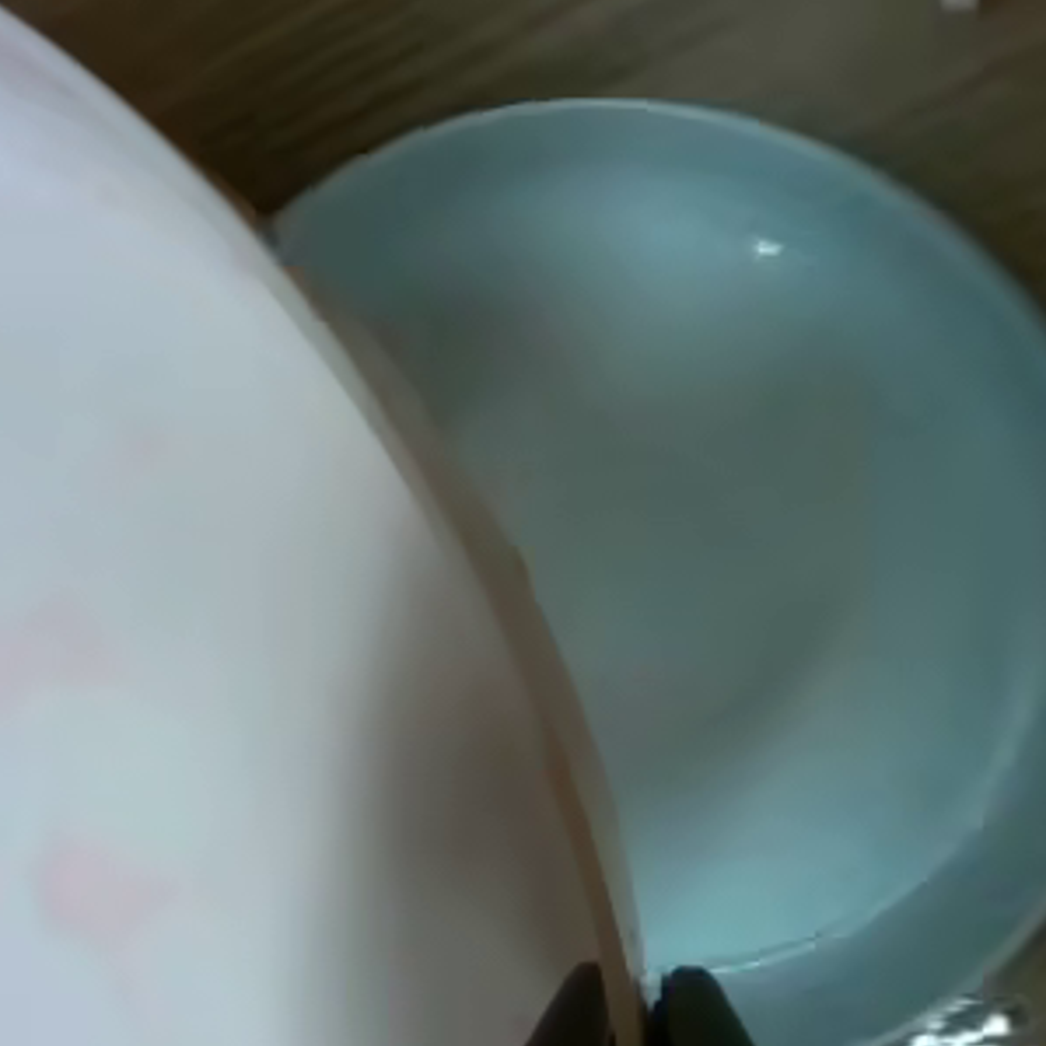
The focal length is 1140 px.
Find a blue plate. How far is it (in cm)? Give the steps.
Pixel: (823, 585)
Endpoints: (574, 101), (1010, 955)
Size in pixels = √((1010 − 574)² + (955 − 101)²) = 959 px
Real size ≈ 17.6 cm
Distance from the camera = focal length × real size ÷ size in pixels = 1140 × 17.6 ÷ 959 = 20.9 cm
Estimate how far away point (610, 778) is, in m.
0.23
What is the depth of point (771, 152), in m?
0.19
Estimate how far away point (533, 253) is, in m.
0.20
